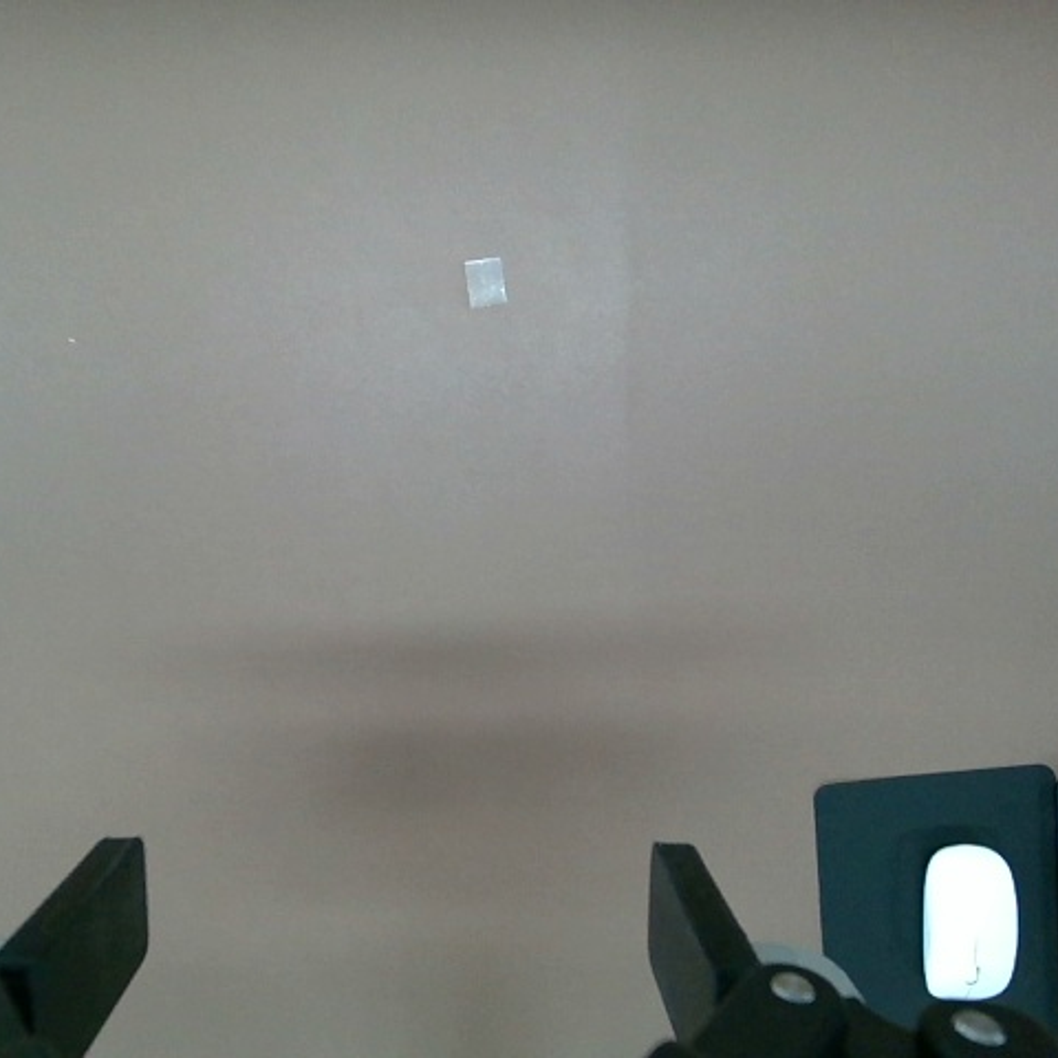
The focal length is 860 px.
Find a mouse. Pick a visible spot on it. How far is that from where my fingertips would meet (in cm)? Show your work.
Where the fingertips would meet: pixel (400, 861), depth ≈ 16.4 cm
Mouse: pixel (970, 920), depth ≈ 56.6 cm
Forward = object depth - fingertip depth = 56.6 - 16.4 = 40.2 cm
Right of the fingertips ≈ 35.6 cm
Down from the fingertips ≈ 19.3 cm
Distance = √(forward² + right² + down²) = √(40.2² + 35.6² + 19.3²) = 57.1 cm
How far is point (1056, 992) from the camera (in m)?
0.585
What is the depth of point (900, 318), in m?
0.547
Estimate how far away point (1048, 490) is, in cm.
55.6
